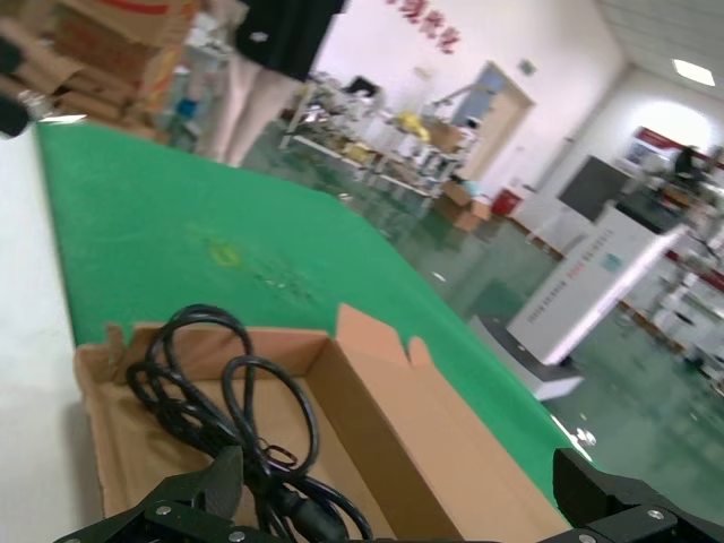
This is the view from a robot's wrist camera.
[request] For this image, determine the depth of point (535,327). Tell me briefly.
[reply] The camera sees point (535,327) at a depth of 2.3m.
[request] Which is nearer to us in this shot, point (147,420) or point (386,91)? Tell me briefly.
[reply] Depth-wise, of point (147,420) and point (386,91), the nearer is point (147,420).
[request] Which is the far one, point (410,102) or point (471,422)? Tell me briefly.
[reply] Looking at point (410,102) and point (471,422), the one further back is point (410,102).
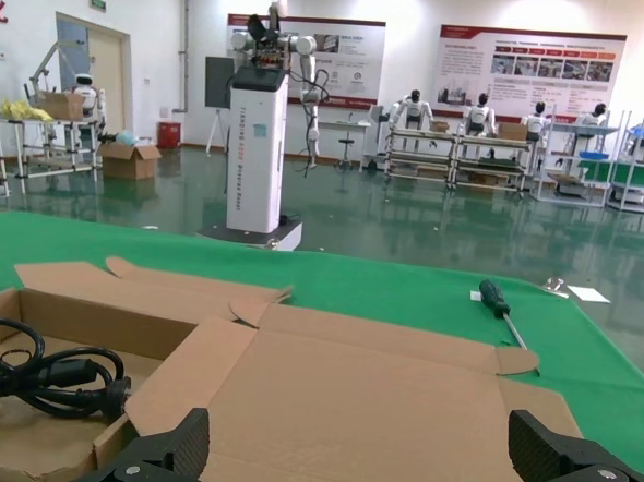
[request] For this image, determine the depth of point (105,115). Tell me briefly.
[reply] The camera sees point (105,115) at a depth of 5.6m.
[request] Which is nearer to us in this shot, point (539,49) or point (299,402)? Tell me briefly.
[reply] Depth-wise, of point (539,49) and point (299,402), the nearer is point (299,402).
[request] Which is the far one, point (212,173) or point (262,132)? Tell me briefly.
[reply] Looking at point (212,173) and point (262,132), the one further back is point (212,173).
